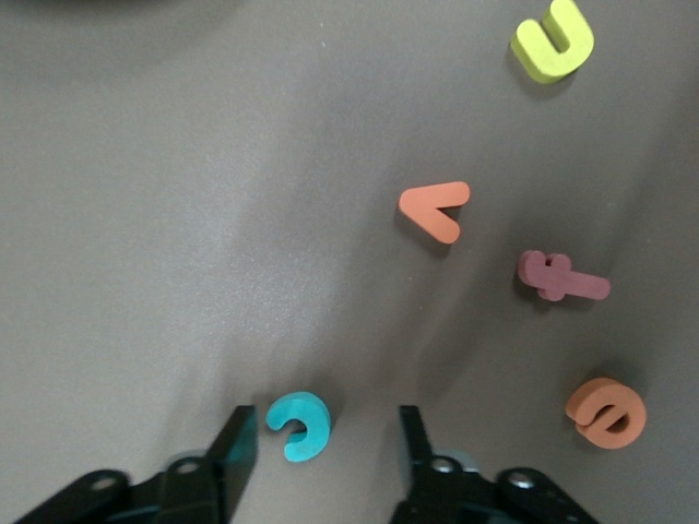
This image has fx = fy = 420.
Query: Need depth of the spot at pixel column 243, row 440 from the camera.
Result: 14.1 cm.
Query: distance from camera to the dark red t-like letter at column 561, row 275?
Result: 15.7 cm.
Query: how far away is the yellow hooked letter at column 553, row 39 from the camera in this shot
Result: 15.7 cm.
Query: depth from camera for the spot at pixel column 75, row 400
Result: 16.6 cm.
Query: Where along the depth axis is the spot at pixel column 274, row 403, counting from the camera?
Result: 16.4 cm.
